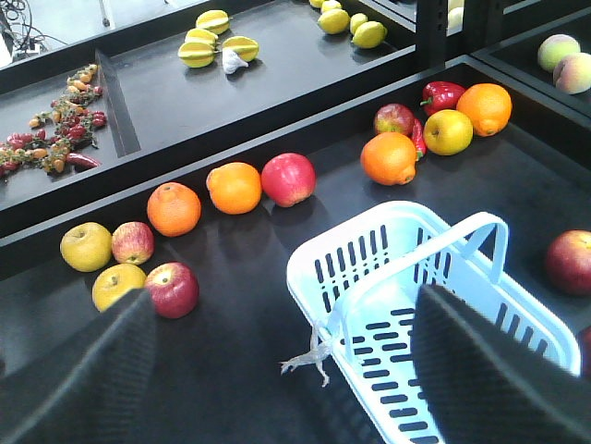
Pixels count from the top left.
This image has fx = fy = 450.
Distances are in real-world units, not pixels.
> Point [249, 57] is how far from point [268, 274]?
About 28 in
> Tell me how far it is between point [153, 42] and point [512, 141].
About 43 in
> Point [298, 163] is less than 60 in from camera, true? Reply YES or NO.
YES
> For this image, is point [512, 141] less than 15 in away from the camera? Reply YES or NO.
NO
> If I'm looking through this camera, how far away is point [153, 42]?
About 57 in
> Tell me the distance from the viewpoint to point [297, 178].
About 30 in
